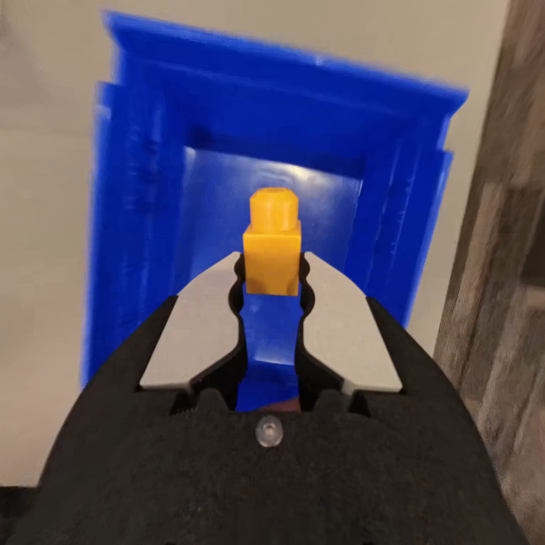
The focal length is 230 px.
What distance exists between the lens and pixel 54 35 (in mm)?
211

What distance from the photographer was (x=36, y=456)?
28.0cm

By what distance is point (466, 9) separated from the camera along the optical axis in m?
0.219

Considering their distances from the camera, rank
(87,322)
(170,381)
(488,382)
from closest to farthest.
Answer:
(170,381), (87,322), (488,382)

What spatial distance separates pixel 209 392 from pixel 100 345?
0.148 meters

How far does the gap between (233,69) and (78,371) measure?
33.6cm

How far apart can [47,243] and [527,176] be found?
150.6 centimetres

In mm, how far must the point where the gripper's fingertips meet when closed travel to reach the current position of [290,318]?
134

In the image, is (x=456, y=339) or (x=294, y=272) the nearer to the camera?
(x=294, y=272)

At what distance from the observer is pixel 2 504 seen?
1.137ft

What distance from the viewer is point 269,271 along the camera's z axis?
0.427 feet

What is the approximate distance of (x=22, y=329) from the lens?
9.95 inches

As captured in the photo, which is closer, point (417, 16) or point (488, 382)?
point (417, 16)

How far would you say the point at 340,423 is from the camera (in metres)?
0.050

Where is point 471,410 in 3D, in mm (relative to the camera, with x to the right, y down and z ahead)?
(970, 675, 1117)

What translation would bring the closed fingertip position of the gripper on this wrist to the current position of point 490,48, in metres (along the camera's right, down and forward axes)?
(0.215, -0.210, 0.081)

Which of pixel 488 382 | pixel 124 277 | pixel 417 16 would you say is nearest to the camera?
pixel 124 277

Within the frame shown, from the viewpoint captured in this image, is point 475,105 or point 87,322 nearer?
point 87,322

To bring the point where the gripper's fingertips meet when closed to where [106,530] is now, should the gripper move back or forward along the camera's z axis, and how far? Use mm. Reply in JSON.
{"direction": "back", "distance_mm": 106}

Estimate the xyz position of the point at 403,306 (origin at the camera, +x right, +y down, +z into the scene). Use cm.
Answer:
(9.2, 2.4, 16.0)

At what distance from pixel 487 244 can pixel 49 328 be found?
139.2 centimetres

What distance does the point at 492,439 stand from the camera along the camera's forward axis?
45.28 inches

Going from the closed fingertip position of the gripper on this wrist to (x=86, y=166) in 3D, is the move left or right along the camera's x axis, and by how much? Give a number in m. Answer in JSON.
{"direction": "left", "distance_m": 0.186}

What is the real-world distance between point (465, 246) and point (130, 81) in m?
1.242

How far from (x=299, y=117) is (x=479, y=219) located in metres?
1.158

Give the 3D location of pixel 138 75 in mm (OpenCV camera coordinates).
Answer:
(-88, -128, 149)

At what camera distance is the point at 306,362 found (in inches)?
2.78
